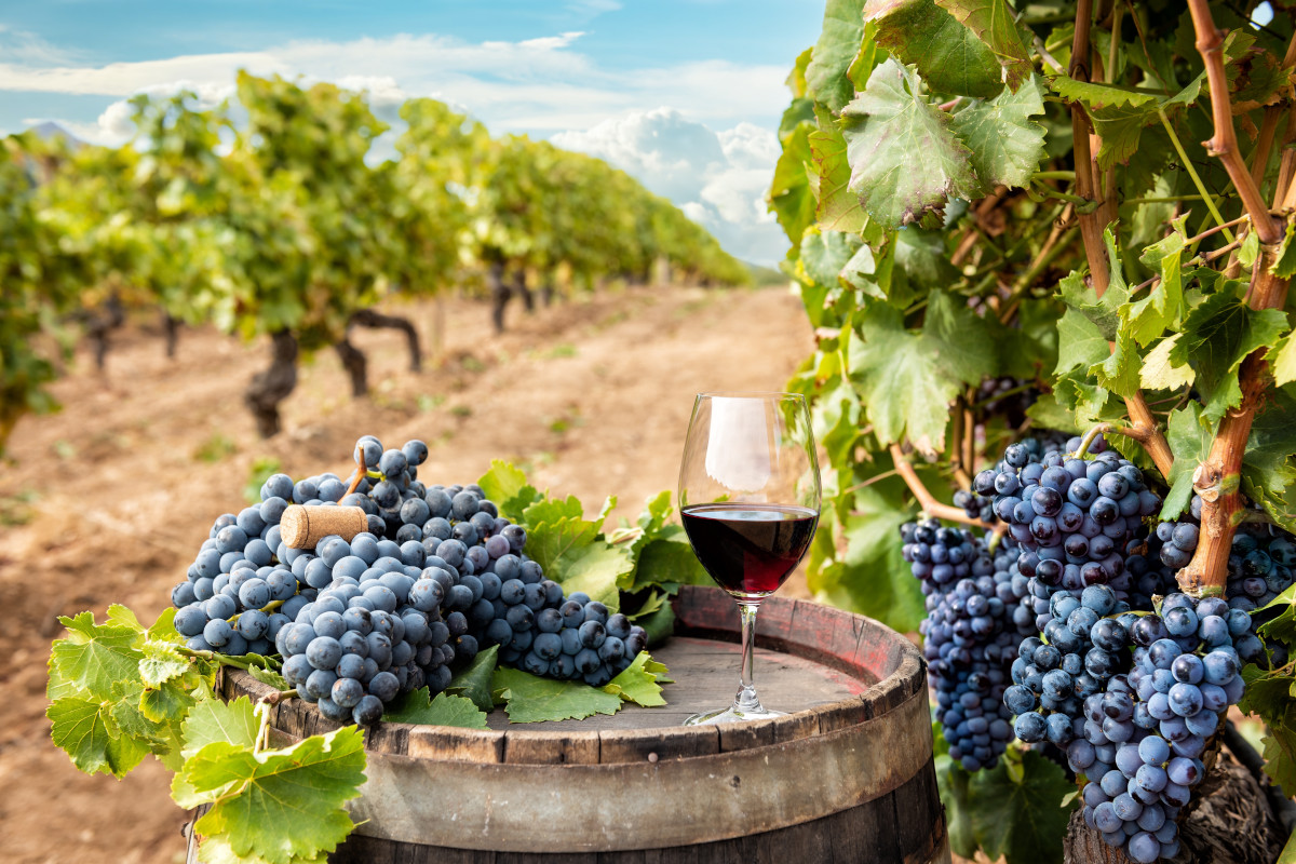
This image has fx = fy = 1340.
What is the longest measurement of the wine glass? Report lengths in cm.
18.3 cm
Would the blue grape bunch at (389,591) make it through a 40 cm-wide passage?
yep
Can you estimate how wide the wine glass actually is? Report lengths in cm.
7.7 cm
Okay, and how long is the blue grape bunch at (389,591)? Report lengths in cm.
26.0 cm
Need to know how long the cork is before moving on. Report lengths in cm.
5.1 cm
